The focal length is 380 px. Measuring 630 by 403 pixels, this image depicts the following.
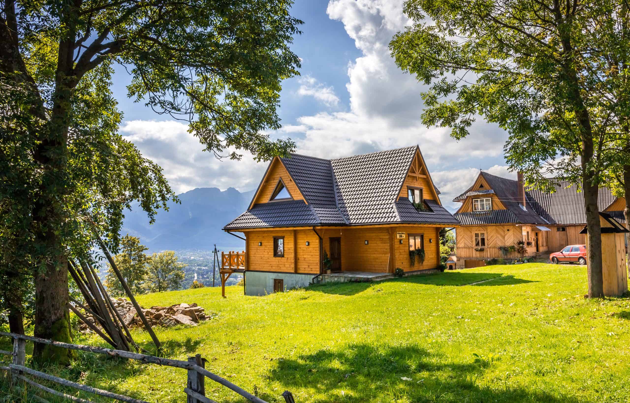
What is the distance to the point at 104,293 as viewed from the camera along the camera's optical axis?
335 inches

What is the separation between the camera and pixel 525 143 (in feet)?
34.2

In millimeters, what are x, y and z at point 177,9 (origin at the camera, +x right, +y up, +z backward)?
(-3165, 4404, -8719)

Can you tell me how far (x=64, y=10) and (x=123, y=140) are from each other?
13.6 feet

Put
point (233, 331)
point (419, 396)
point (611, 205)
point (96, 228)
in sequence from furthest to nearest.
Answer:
point (611, 205)
point (233, 331)
point (96, 228)
point (419, 396)

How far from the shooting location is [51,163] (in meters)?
7.07

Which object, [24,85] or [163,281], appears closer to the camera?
[24,85]

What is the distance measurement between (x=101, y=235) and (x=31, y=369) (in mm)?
3144

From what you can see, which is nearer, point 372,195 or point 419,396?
point 419,396

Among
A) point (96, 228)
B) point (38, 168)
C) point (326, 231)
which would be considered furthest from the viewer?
point (326, 231)

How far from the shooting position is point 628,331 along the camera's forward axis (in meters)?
7.52

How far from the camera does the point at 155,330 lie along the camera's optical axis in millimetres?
11195

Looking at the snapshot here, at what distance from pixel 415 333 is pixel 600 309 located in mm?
4947

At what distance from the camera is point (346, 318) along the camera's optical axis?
1067 centimetres

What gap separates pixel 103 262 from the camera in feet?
27.8

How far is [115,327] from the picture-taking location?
8242 millimetres

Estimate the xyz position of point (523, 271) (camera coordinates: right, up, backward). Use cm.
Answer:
(1134, -384, -2064)

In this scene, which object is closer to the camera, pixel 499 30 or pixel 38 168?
pixel 38 168

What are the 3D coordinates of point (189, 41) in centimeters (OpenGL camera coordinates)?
(-292, 373, -884)

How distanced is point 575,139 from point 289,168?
1490 cm

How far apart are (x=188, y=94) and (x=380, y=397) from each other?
7982 millimetres

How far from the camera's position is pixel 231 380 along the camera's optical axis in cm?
643

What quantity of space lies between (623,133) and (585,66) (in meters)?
2.25
